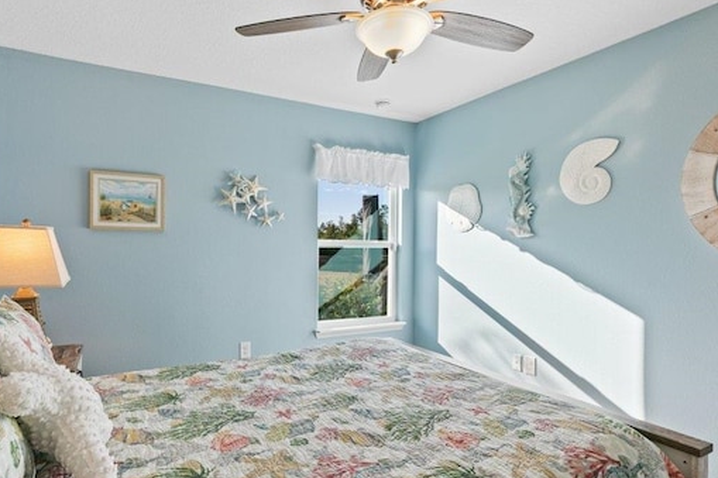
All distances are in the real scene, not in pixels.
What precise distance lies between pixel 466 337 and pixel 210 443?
275 cm

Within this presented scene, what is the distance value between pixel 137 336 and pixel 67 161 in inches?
49.0

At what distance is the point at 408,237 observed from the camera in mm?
4148

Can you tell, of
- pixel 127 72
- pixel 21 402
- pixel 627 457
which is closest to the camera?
pixel 21 402

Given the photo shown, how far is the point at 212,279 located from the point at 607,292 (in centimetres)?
262

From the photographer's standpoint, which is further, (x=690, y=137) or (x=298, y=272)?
(x=298, y=272)

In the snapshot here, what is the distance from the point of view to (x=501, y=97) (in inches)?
134

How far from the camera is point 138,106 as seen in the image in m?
2.88

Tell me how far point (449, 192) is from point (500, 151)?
57 centimetres

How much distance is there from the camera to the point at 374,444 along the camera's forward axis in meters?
1.25

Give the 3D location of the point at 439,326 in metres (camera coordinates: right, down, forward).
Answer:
(0.70, 0.78, 3.87)

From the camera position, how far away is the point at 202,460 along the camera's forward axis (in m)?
1.10

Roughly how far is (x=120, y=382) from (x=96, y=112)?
193cm

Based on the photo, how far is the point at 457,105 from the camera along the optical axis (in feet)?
12.2

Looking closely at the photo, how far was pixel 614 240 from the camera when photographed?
2.68 meters

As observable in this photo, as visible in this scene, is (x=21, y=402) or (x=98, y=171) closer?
(x=21, y=402)

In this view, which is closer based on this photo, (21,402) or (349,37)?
(21,402)

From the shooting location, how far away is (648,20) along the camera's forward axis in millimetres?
2444

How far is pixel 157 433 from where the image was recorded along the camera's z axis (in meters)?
1.25

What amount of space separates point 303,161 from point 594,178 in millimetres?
2071

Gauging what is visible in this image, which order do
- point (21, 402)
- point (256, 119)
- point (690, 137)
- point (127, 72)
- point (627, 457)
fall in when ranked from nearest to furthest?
point (21, 402) → point (627, 457) → point (690, 137) → point (127, 72) → point (256, 119)

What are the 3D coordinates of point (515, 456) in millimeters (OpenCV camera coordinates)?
(413, 580, 1164)

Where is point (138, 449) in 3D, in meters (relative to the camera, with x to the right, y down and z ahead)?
(-0.62, 0.59, 1.15)
